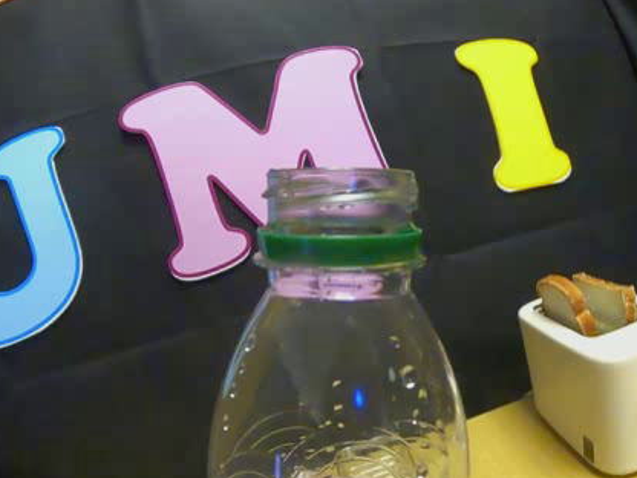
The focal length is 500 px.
what's the real distance the white toaster located at (611, 385) to the spot at pixel (584, 173)
(in cm) Round it. Digits only.
55
Can you tell me whether the white toaster located at (611, 385) or the spot at pixel (524, 475) is closer to the camera?
white toaster located at (611, 385)
If I'm looking through this camera, how far away is the spot at pixel (106, 262), in cm? Round it. Digits only.
62
Which object lies further away from the lens, the spot at pixel (296, 31) or the spot at pixel (35, 189)?
spot at pixel (296, 31)
Which of these two is further from the camera: the spot at pixel (584, 173), the spot at pixel (104, 103)?
spot at pixel (584, 173)
Checking: how far is the spot at pixel (106, 262) from the spot at pixel (510, 399), in cm? Round it. Digits only.
64
i need the depth for the spot at pixel (510, 399)
(in cm) Round it. Digits only.
70
